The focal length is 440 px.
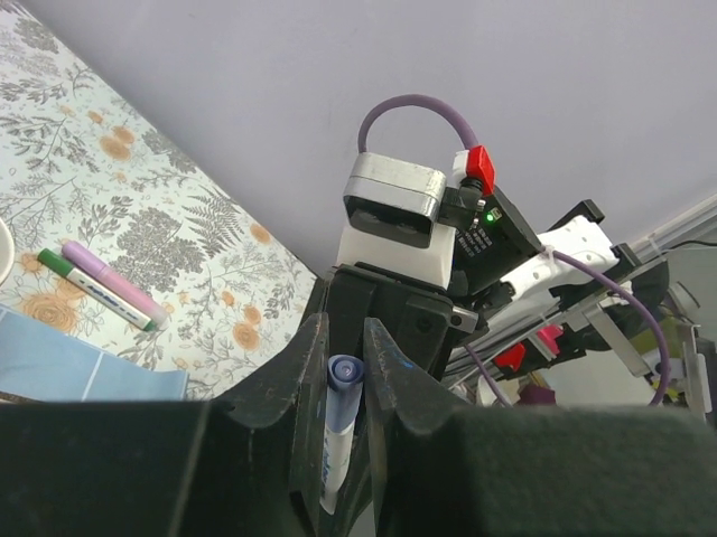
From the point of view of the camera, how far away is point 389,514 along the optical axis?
7.0 cm

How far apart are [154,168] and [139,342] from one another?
0.286 m

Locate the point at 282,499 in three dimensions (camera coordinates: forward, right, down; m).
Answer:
(0.062, -0.009, 0.032)

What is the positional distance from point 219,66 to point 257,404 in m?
0.697

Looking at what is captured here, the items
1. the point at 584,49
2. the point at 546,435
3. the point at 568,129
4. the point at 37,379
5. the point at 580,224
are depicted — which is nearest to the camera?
the point at 546,435

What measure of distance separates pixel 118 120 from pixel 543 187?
64.0 centimetres

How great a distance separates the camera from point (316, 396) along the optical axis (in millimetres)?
92

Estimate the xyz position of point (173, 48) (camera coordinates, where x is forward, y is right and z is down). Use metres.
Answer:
(0.655, -0.266, -0.337)

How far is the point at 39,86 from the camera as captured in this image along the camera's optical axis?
538 mm

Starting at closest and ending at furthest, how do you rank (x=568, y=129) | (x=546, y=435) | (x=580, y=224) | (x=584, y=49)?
(x=546, y=435)
(x=580, y=224)
(x=584, y=49)
(x=568, y=129)

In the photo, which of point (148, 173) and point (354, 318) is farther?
point (148, 173)

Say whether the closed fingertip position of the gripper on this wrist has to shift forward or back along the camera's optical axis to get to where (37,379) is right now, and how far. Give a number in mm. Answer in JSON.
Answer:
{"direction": "forward", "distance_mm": 194}

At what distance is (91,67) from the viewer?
0.675m

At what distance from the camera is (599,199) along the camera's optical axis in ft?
2.231

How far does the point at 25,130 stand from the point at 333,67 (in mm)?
398

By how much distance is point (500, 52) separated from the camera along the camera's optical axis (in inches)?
23.63

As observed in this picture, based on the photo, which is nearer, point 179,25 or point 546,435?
point 546,435

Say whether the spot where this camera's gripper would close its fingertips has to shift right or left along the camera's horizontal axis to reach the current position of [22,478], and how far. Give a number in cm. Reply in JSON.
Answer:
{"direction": "left", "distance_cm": 2.2}

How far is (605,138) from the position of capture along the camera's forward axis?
0.635 meters

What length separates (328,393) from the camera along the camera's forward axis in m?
0.131

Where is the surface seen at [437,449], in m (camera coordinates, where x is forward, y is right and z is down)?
(0.039, 0.008, 0.016)

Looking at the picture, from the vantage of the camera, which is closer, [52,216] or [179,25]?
[52,216]

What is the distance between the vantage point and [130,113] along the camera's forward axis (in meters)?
0.646

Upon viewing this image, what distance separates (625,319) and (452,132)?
47.3 centimetres

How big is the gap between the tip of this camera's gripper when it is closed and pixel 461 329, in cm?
9.1

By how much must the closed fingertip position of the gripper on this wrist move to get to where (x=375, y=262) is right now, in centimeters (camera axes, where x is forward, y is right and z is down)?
(7.5, 1.5, -2.3)

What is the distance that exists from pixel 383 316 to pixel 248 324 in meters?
0.382
